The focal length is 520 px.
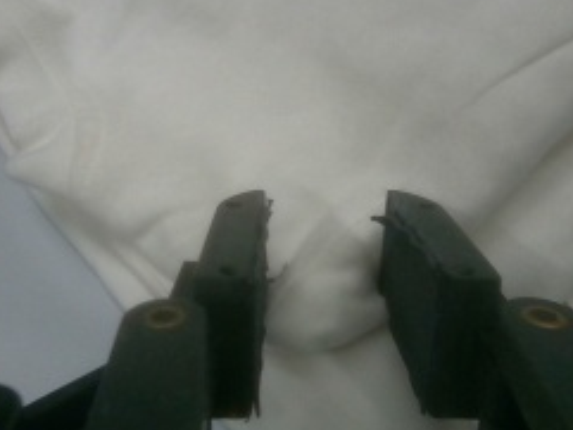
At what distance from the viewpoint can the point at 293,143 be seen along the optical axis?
116mm

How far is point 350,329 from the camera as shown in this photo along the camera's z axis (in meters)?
0.095

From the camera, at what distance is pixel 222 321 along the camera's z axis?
73mm

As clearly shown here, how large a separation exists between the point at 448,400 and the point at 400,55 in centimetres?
7.2

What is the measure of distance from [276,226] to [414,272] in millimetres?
31

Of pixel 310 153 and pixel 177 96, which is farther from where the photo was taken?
pixel 177 96

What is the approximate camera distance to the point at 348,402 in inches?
3.80

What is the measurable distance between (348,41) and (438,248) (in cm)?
6.4

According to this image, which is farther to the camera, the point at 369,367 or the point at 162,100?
the point at 162,100

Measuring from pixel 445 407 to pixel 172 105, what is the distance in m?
0.100

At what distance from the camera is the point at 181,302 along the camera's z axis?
71 mm

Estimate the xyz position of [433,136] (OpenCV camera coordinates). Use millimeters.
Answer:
(29, -16, 102)

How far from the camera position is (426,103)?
10.5cm

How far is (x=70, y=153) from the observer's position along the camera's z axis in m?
0.128

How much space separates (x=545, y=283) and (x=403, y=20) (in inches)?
2.52

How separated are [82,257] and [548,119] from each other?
0.396ft

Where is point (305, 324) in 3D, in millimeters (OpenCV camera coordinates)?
(3, 20, 94)

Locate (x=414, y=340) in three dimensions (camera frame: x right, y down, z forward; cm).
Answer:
(2.0, 1.9, 8.0)

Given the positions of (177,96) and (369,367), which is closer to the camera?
(369,367)

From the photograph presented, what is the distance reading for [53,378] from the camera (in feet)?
0.433

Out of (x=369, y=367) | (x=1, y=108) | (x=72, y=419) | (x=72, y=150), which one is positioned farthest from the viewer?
(x=1, y=108)

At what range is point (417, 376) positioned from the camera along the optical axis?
0.263ft

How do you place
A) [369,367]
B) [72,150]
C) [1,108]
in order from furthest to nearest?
[1,108] > [72,150] > [369,367]
